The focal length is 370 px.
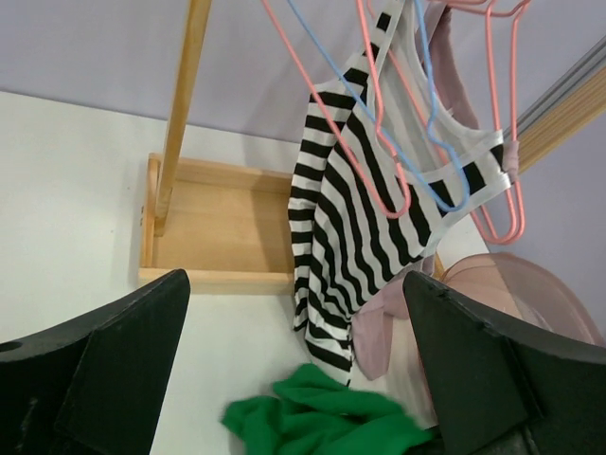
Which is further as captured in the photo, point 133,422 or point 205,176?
point 205,176

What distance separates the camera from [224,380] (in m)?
0.518

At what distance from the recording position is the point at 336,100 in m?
0.544

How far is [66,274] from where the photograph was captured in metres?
0.514

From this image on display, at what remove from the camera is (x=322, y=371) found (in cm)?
55.7

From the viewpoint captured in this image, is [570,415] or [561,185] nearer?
[570,415]

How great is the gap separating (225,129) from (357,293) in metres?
0.485

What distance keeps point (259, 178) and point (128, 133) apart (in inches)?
10.34

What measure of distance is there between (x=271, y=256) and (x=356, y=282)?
0.194 m

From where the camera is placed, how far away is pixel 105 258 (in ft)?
1.794

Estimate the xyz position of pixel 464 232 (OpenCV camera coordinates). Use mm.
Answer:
(409, 4, 940)

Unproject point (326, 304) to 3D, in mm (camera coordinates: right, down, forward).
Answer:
(35, 118, 593)

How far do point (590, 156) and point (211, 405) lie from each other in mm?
918

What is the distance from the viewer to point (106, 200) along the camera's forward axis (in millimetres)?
599

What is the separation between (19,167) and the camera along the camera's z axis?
573 millimetres

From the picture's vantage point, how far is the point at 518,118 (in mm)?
949

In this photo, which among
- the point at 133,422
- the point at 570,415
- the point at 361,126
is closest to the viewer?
the point at 570,415
